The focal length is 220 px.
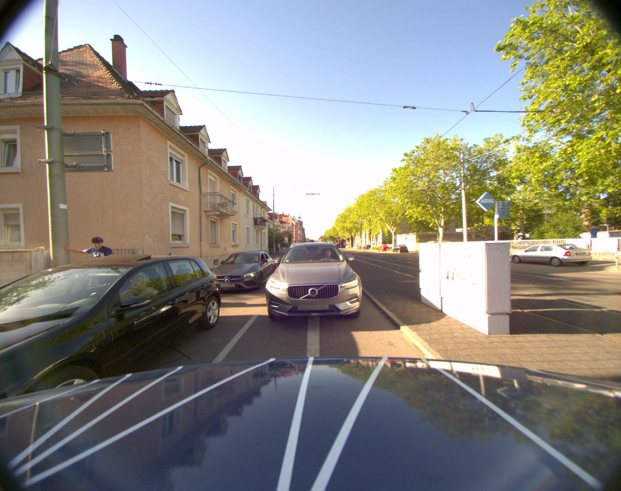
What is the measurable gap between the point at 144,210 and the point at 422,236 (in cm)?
4495

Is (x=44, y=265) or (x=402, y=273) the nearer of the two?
(x=44, y=265)

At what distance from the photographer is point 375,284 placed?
842 cm

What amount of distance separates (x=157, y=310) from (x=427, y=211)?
38829mm

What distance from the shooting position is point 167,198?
1097cm

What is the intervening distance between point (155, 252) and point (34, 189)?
209 inches

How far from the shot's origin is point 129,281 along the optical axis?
2.77 m

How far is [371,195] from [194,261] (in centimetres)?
4288

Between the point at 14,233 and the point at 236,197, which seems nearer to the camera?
the point at 14,233

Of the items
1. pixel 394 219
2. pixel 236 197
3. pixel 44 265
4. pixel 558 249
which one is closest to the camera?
pixel 44 265

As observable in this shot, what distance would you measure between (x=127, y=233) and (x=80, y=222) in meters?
1.94

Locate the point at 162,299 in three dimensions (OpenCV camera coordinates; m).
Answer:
(-2.11, 0.72, 3.10)

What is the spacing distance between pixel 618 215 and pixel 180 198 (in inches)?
2698

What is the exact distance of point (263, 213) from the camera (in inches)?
1280

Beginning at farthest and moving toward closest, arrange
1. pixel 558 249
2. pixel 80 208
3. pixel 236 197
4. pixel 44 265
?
pixel 236 197 > pixel 558 249 > pixel 80 208 > pixel 44 265

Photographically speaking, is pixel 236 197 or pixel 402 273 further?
pixel 236 197

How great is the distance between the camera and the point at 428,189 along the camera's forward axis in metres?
27.9

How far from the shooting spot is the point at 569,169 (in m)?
12.5

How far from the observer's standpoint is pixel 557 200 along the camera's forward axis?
3671 cm

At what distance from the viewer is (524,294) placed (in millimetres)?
6280

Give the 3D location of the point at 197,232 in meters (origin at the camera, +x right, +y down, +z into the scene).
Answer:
(-7.17, -0.99, 13.69)

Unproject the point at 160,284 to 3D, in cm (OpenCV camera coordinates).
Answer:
(-223, 53, 321)

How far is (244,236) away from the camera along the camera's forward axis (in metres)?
22.8
